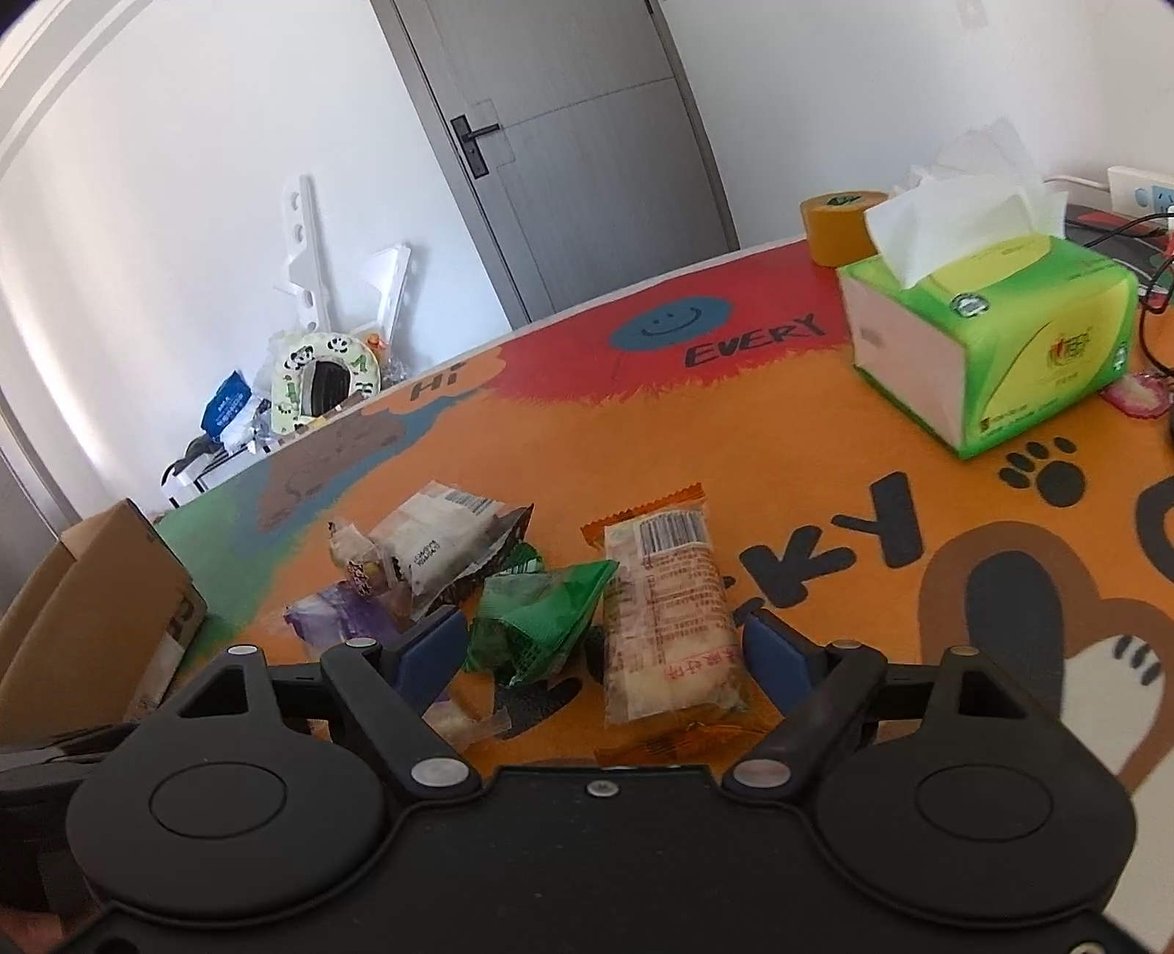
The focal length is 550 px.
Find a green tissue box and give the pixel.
<991, 346>
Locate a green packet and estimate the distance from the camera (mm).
<544, 621>, 162 mm
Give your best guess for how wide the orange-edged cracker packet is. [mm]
approximately 38 mm
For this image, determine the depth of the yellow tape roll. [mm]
approximately 363 mm
